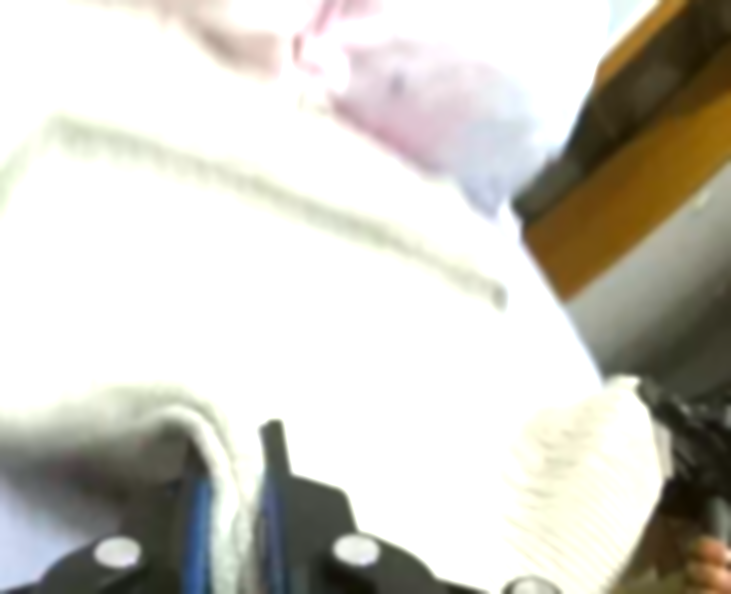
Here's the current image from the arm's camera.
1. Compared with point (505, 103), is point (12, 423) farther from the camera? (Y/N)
N
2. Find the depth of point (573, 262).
205.9 cm
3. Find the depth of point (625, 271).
200.7 cm
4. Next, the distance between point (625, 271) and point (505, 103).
157.3 cm
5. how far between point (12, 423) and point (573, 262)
212.6 cm
